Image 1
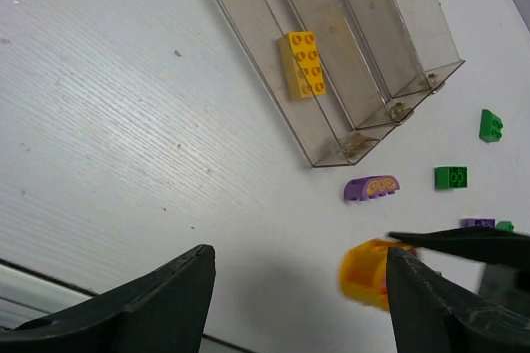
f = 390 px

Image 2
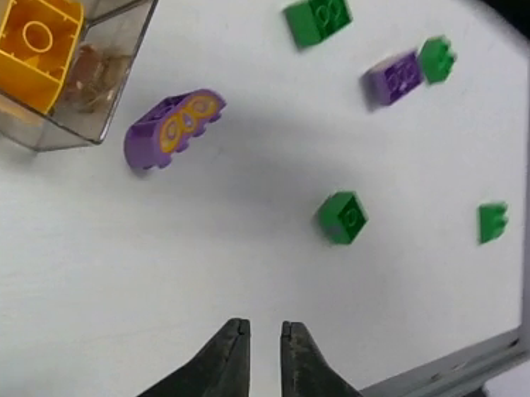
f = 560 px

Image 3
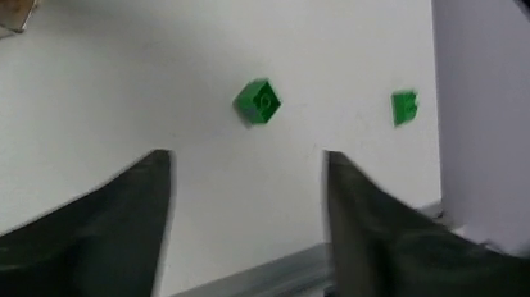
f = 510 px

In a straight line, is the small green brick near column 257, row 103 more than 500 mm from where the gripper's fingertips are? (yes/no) no
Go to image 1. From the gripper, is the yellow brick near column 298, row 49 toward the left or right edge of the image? left
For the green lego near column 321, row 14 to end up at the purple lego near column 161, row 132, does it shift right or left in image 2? left
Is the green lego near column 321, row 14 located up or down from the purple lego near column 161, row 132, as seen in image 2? up
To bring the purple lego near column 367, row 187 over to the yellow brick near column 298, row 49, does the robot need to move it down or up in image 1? up
